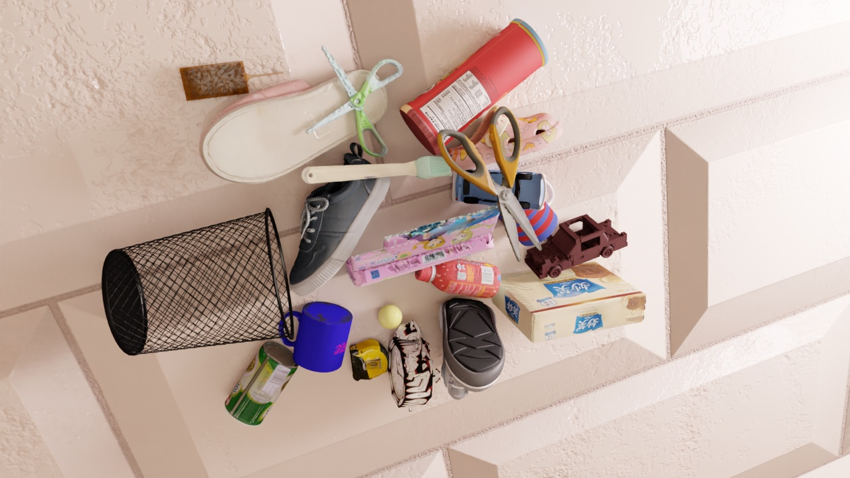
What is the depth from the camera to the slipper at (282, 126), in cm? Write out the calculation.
Edge pixels: (203, 160), (387, 98)
Physical size parallel to the image plane: about 27.0 cm
Apparent size = sqrt((387 - 203)^2 + (160 - 98)^2) = 194 px
Focal length: about 610 px
Depth = focal length * physical size / apparent size = 610 * 27.0 / 194 = 84.9 cm
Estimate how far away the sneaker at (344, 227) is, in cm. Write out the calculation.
Edge pixels: (367, 161), (291, 290)
Physical size parallel to the image plane: about 21.9 cm
Apparent size = sqrt((367 - 291)^2 + (290 - 161)^2) = 150 px
Depth = focal length * physical size / apparent size = 610 * 21.9 / 150 = 89.1 cm
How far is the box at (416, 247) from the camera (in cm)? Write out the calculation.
Edge pixels: (346, 269), (495, 226)
Physical size parallel to the image plane: about 23.4 cm
Apparent size = sqrt((495 - 346)^2 + (269 - 226)^2) = 155 px
Depth = focal length * physical size / apparent size = 610 * 23.4 / 155 = 92.1 cm
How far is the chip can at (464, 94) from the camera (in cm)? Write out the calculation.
Edge pixels: (413, 134), (536, 32)
Physical size parallel to the image plane: about 23.2 cm
Apparent size = sqrt((536 - 413)^2 + (134 - 32)^2) = 160 px
Depth = focal length * physical size / apparent size = 610 * 23.2 / 160 = 88.5 cm
